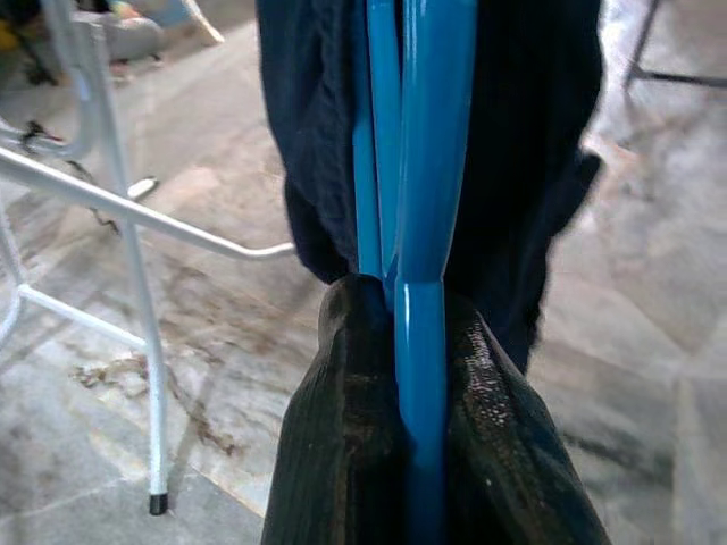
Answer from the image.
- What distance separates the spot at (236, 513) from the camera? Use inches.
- 28.1 in
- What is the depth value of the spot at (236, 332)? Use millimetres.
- 907 mm
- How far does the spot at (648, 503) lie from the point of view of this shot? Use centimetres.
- 66.6 cm
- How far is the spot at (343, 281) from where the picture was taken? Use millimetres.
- 87 mm
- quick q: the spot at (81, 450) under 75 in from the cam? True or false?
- true
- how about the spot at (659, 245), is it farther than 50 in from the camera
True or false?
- false
